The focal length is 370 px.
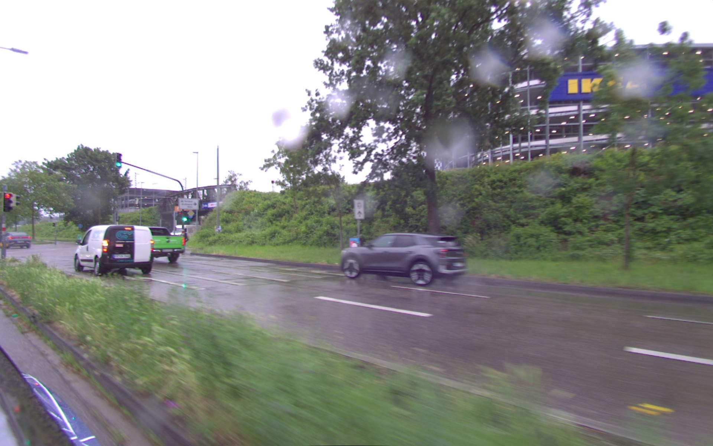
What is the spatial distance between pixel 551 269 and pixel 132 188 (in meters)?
82.2

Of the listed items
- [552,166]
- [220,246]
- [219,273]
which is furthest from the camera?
[220,246]

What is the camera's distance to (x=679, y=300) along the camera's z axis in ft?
29.1

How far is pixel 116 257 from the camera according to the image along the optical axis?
1234cm

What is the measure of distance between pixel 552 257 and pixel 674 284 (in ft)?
21.9

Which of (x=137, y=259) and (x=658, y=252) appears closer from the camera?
(x=137, y=259)

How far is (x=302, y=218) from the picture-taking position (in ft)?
114

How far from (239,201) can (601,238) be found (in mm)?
41416

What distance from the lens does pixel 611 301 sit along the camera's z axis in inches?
407

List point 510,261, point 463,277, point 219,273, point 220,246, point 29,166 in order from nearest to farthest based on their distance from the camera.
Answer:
point 463,277 < point 219,273 < point 510,261 < point 220,246 < point 29,166

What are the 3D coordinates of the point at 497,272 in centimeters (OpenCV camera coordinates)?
(496, 168, 1251)

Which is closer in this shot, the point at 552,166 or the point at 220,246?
the point at 552,166

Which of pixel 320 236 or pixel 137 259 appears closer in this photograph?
pixel 137 259

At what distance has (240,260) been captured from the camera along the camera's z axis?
2195 centimetres

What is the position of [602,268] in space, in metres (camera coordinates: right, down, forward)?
(9.03, 1.65, 13.33)

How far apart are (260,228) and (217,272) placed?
2175 cm

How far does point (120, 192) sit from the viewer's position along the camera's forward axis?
7481 centimetres

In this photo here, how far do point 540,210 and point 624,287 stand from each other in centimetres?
1238

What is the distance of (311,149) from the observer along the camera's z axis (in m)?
20.6

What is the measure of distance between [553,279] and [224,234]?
1183 inches

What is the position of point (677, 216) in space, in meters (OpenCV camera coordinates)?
(14.96, -0.23, 16.97)

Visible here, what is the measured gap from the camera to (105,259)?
12.1 m

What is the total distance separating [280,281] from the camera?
12.1 m
